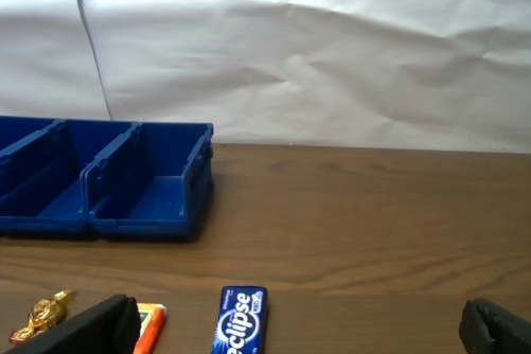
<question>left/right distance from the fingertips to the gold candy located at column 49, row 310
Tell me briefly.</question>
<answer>I'd say 20.6 centimeters to the left.</answer>
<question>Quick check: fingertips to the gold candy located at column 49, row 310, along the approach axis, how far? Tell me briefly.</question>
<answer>12.1 centimeters or so.</answer>
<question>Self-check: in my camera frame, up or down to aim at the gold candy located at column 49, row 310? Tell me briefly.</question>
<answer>Down from the camera's view.</answer>
